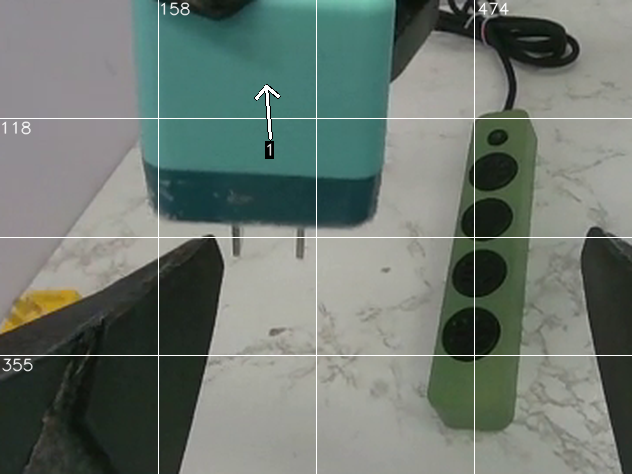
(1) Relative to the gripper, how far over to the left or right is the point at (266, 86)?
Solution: 0.020 m left
